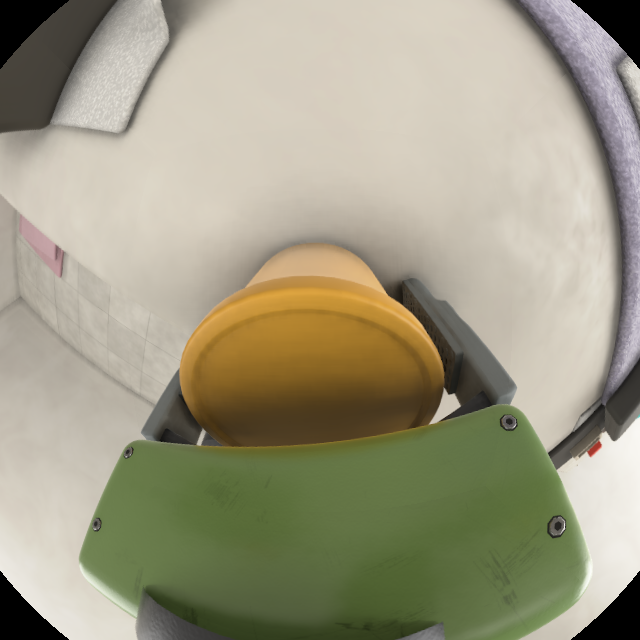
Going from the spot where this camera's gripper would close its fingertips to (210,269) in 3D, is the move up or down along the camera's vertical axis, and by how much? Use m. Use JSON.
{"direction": "up", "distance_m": 0.025}

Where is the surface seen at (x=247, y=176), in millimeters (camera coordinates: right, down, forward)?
(-37, -74, 107)

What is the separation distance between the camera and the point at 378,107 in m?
0.09

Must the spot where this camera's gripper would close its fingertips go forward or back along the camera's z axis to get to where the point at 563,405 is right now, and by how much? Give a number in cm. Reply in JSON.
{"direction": "forward", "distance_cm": 7.3}

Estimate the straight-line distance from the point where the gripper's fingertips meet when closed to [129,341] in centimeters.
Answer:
149.7

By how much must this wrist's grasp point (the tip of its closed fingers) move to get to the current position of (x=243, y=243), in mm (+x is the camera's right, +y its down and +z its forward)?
(-40, -37, -21)

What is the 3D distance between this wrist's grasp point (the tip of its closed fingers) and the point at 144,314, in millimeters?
1274

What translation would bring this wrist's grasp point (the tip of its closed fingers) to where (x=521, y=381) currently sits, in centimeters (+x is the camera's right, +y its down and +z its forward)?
(20.5, 6.7, 3.7)

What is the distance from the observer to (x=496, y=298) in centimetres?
14.0

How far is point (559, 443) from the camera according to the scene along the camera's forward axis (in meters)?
0.29

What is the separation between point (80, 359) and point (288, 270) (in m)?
2.11

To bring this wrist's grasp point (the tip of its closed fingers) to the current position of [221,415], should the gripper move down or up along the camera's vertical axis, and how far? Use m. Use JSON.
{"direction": "down", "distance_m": 0.039}

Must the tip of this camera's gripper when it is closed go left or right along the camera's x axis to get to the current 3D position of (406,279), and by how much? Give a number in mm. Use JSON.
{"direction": "right", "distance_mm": 52}

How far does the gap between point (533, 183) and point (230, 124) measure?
0.605 feet

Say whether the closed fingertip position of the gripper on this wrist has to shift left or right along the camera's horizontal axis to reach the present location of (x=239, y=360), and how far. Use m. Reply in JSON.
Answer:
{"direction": "left", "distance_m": 0.021}

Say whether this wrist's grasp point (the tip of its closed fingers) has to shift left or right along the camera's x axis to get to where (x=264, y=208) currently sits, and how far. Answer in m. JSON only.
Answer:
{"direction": "left", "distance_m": 0.027}

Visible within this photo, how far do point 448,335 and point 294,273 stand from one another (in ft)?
0.20

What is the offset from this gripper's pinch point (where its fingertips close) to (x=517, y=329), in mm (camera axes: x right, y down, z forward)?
(161, 12, 6)

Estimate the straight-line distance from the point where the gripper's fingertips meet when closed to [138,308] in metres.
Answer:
1.28

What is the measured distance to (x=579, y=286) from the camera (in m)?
0.13
